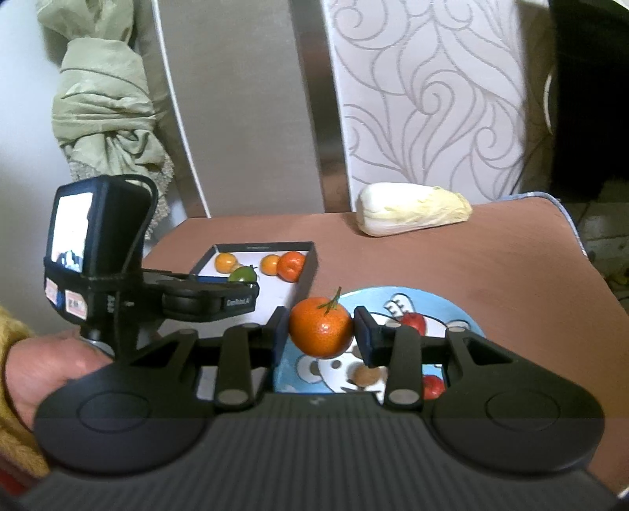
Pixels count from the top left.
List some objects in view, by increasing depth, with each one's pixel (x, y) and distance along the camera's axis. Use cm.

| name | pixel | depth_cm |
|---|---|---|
| small orange fruit | [320, 327] | 12.9 |
| blue cartoon plate | [297, 372] | 26.6 |
| red tomato | [417, 321] | 27.0 |
| small orange fruit | [290, 265] | 38.5 |
| small orange fruit | [269, 263] | 41.0 |
| small orange fruit | [224, 262] | 43.1 |

